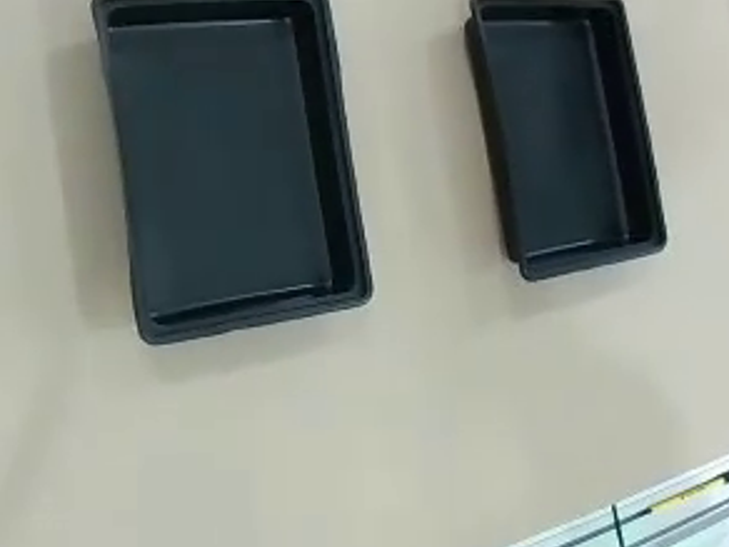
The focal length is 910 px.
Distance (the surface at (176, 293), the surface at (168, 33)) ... 149 millimetres
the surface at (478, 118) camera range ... 594 millimetres
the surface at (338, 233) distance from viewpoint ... 525 millimetres
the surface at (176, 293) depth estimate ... 493 millimetres
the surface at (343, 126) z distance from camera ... 515 millimetres
